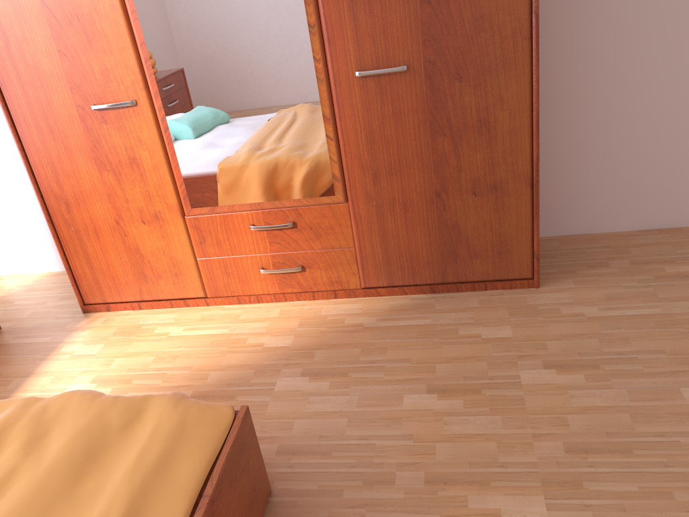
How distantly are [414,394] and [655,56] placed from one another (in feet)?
5.39

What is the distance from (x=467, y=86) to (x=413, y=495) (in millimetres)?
1331

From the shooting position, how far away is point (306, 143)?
2220mm

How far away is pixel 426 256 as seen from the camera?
93.4 inches

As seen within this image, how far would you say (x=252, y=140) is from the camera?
2.24 meters

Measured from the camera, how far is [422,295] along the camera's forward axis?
2.45 metres

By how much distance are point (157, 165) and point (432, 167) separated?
1.07m

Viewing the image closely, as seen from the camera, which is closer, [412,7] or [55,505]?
[55,505]

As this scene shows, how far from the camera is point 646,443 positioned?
1.59 metres

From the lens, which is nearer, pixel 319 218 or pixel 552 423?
pixel 552 423

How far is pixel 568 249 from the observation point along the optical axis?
2.61m

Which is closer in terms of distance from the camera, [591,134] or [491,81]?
[491,81]

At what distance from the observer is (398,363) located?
2.06 meters

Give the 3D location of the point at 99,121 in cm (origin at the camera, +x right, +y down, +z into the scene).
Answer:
(-94, -53, 230)

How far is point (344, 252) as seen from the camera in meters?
2.42

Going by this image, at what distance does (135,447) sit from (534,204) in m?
1.58

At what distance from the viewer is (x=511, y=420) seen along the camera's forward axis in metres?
1.74

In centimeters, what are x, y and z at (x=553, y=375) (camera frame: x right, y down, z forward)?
(66, 37, 189)

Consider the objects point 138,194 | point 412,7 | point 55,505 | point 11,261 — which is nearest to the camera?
point 55,505

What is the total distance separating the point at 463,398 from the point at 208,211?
4.08ft

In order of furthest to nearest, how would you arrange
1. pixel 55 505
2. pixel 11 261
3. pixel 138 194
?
1. pixel 11 261
2. pixel 138 194
3. pixel 55 505

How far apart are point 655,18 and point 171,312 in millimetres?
2296

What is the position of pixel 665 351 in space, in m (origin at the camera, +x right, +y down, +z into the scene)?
(1.03, 0.30, 1.91)
